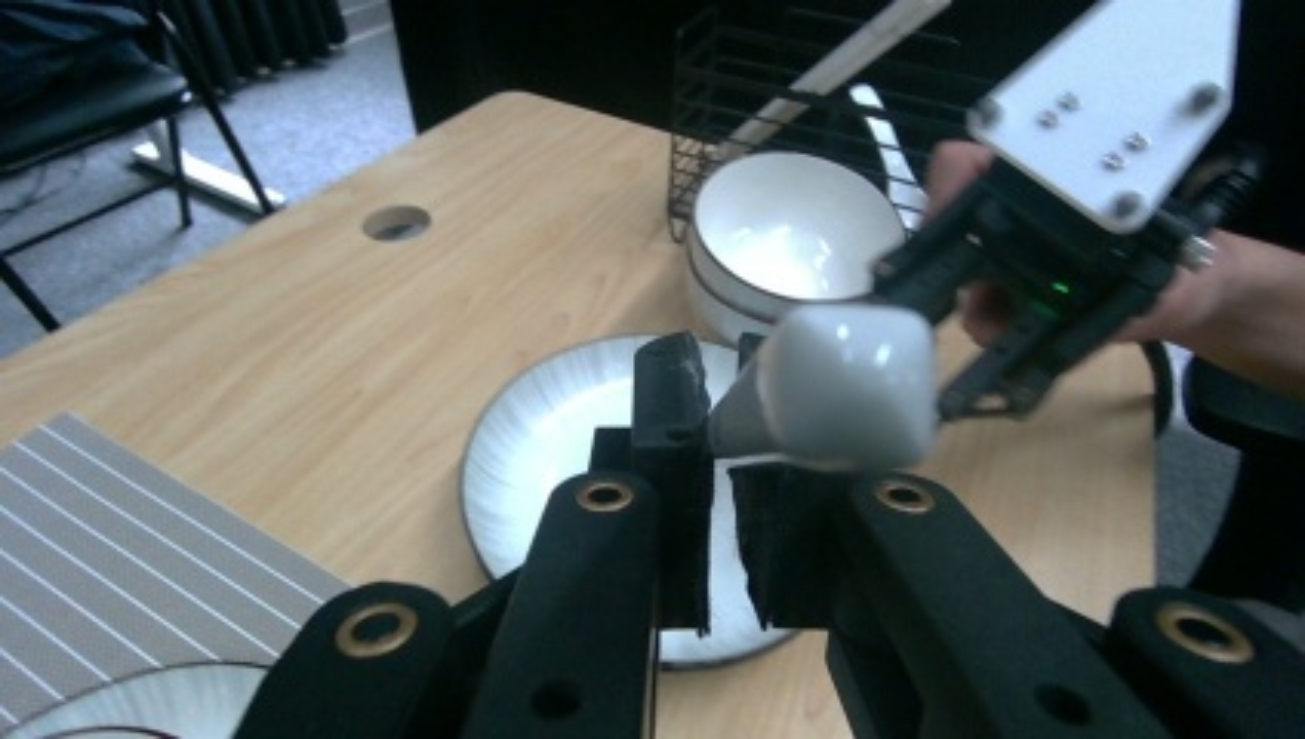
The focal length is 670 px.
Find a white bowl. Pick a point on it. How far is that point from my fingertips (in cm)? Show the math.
Where the fingertips would meet: pixel (709, 414), depth: about 11.4 cm
White bowl: pixel (795, 229), depth: about 39.0 cm
Ahead = object depth - fingertip depth = 39.0 - 11.4 = 27.6 cm
Right of the fingertips: about 7.4 cm
Down from the fingertips: about -9.0 cm
Total distance = sqrt(ahead^2 + right^2 + down^2) = sqrt(27.6^2 + 7.4^2 + (-9.0)^2) = 30.0 cm
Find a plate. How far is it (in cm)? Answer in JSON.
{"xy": [567, 395], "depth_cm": 35.0}
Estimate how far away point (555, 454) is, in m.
0.33
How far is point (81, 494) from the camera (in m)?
0.32
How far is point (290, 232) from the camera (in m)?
0.49
